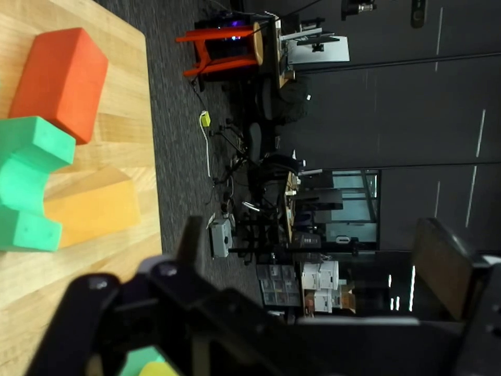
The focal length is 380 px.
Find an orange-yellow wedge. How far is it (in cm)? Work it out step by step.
Location: (96, 209)
Opposite edges: (81, 180), (104, 235)
Span in pixels = sqrt((104 - 81)^2 + (235 - 180)^2) = 60 px
Real span ≈ 4.8 cm
Depth = focal length * real span / span in pixels = 380 * 4.8 / 60 = 30.4 cm
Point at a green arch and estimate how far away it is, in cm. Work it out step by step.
Location: (6, 194)
Opposite edges: (7, 251), (29, 116)
Span in pixels = sqrt((29 - 7)^2 + (251 - 116)^2) = 137 px
Real span ≈ 7.5 cm
Depth = focal length * real span / span in pixels = 380 * 7.5 / 137 = 20.8 cm
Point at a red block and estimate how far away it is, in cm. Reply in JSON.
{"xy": [63, 84], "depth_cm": 24.2}
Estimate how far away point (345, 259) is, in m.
5.525
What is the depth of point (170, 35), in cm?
297.0
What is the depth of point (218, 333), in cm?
8.5
